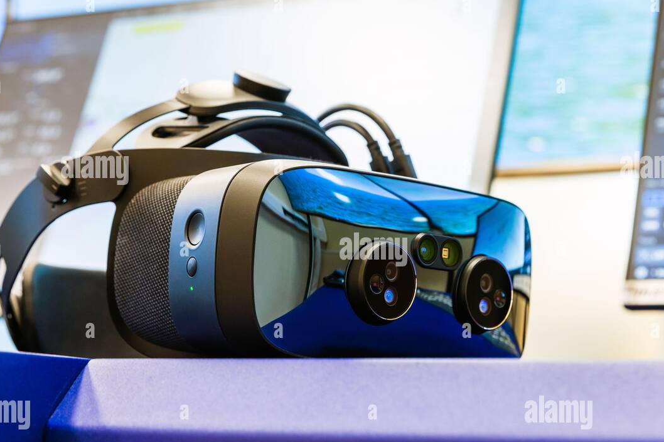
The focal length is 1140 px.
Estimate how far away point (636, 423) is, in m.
0.453
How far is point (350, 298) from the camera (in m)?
0.576
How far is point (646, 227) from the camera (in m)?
0.835
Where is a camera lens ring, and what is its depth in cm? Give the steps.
Location: (396, 288)
Endpoints: (373, 324), (389, 240)
Size in pixels = sqrt((389 - 373)^2 + (324 - 240)^2) = 86 px
Actual size: about 4.3 cm
Depth = focal length * actual size / size in pixels = 1140 * 4.3 / 86 = 57.0 cm
